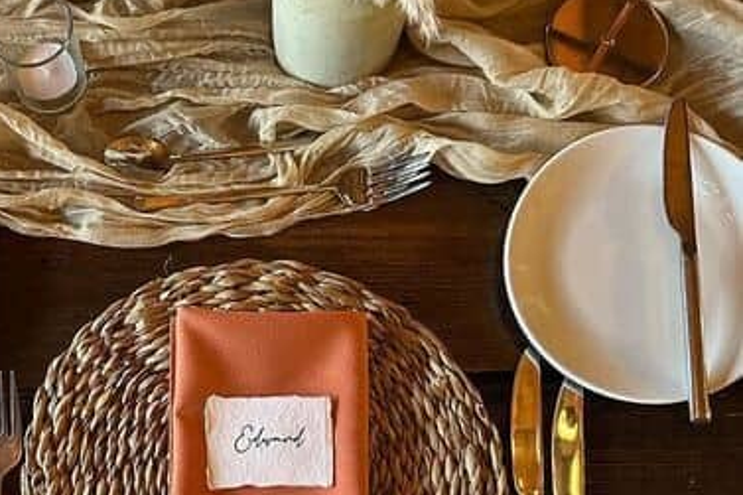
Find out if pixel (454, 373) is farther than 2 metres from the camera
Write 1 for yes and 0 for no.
0

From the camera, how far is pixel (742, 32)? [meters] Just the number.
1.34

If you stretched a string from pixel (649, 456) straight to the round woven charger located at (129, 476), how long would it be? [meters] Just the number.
0.34

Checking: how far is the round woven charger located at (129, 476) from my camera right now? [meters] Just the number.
1.23

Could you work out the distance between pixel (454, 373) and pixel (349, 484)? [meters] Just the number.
0.11

